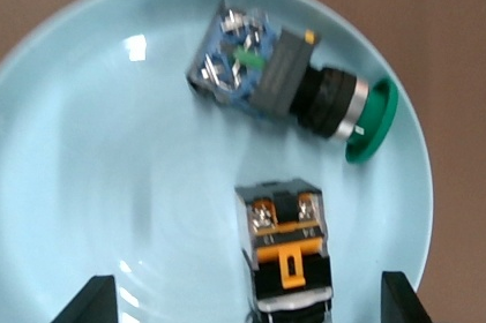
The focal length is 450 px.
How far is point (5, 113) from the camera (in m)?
0.165
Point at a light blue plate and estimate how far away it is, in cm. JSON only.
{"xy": [92, 166], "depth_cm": 17.8}
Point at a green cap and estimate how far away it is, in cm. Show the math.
Pixel: (376, 117)
Opposite edges: (355, 163), (392, 82)
Apparent size = √((392 − 355)² + (163 − 82)²) = 89 px
Actual size ≈ 3.5 cm
Distance = focal length × actual size ÷ apparent size = 450 × 3.5 ÷ 89 = 17.7 cm
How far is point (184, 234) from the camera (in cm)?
18.5
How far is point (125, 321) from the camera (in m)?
0.180
